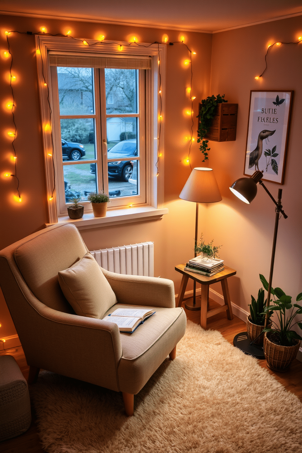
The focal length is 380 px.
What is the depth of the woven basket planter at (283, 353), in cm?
268.6
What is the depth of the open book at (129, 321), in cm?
252.9
